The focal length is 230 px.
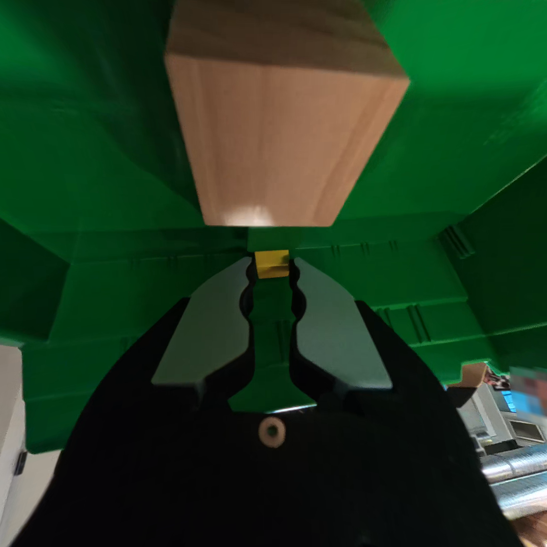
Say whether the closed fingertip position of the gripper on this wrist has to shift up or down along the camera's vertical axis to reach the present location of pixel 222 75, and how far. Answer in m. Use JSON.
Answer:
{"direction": "up", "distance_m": 0.023}

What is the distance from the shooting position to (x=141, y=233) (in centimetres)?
12.5

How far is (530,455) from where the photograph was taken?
437.8 cm

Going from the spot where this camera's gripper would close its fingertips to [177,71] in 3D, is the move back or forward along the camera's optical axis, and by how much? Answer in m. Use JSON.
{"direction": "back", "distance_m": 0.111}

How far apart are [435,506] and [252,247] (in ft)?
0.31

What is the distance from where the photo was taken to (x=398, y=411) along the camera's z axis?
2.30 inches

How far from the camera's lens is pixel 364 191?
12.1 cm

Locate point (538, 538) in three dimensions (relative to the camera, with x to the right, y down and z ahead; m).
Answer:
(3.912, 3.903, 3.386)

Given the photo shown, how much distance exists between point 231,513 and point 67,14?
0.357 feet

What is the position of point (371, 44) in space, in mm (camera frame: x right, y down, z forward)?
(17, -41, 41)

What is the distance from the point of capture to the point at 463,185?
129mm

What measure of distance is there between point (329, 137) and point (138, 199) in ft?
0.30

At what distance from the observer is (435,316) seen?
15.9cm

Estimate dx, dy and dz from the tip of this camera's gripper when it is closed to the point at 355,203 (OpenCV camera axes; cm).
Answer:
(4.6, -3.2, -1.7)

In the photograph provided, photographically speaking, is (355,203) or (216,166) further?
(355,203)

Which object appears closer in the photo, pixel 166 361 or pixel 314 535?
pixel 314 535

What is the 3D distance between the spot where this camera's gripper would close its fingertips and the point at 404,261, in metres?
0.10

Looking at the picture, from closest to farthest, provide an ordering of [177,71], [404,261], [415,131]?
[177,71] → [415,131] → [404,261]

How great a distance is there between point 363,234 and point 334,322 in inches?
3.77

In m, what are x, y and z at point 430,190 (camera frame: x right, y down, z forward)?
(0.087, -0.046, 0.128)

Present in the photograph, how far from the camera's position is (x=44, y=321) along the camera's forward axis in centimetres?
12.5

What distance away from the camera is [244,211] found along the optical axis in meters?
0.06

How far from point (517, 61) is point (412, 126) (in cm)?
3.1

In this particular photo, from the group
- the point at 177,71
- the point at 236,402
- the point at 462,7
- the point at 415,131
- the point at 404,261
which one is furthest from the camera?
the point at 404,261

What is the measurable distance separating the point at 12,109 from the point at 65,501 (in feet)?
0.33

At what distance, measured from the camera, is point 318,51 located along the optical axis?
0.123ft
